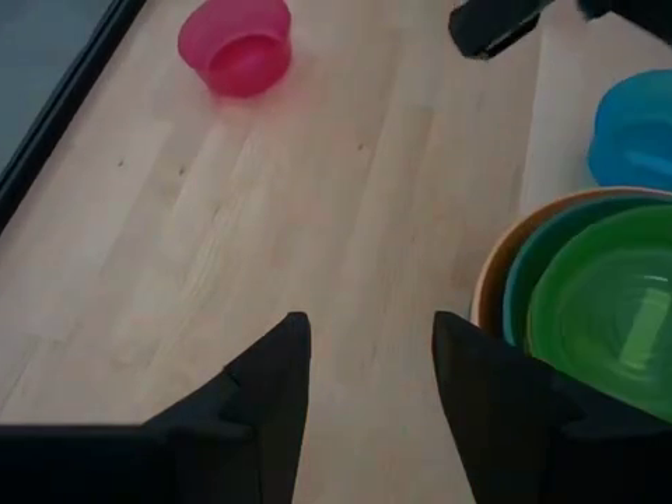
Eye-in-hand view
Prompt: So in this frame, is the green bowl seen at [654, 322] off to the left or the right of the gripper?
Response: right

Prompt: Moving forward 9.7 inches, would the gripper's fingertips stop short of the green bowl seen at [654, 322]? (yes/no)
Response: no

